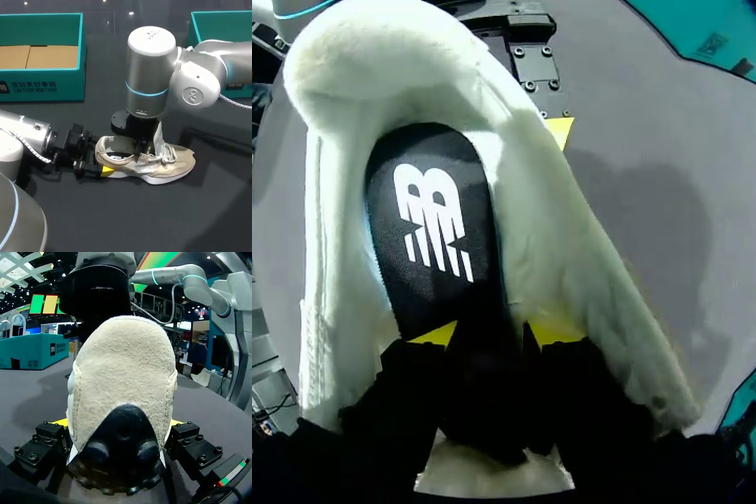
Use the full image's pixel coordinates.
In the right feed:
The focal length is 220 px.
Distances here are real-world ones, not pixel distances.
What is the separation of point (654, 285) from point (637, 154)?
8.9 cm

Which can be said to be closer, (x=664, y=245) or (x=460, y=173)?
(x=460, y=173)

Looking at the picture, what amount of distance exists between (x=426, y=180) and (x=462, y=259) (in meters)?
0.038

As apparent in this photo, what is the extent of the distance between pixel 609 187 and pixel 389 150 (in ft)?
0.410

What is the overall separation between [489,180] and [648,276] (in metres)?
0.117

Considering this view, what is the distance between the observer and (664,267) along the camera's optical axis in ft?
0.404

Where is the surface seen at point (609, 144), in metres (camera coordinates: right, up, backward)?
(0.071, 0.070, -0.123)

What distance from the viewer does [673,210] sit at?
120 mm

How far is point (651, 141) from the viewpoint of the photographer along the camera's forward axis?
0.391 feet

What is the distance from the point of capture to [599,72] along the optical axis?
4.68 inches

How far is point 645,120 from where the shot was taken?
11.8 cm

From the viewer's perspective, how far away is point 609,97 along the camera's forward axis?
12.0 cm

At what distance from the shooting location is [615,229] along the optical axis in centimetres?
12.6

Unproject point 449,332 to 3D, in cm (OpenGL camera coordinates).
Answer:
(-2.3, -3.4, -8.7)

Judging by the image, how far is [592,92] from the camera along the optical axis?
12.1 cm

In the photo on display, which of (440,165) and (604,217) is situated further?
(604,217)
